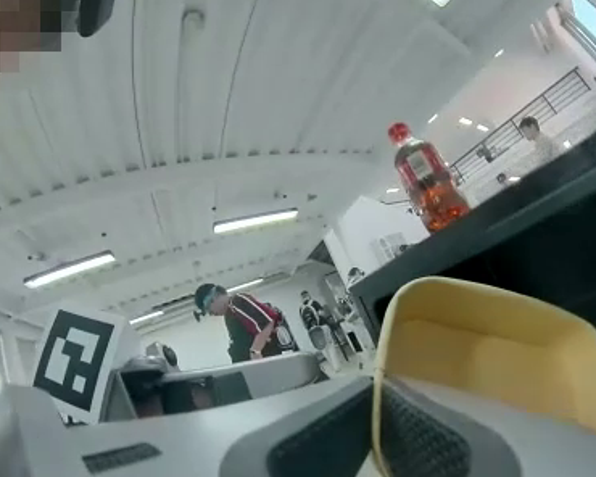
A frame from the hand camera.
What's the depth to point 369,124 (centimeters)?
Approximately 276.2 centimeters.

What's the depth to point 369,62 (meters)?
Roughly 1.905 meters.

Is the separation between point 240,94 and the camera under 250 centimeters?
yes

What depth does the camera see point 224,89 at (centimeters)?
182.1 centimeters, roughly.

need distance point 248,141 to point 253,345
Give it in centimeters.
Estimated: 187.1 centimeters.

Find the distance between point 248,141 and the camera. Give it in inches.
Close to 95.7 inches.

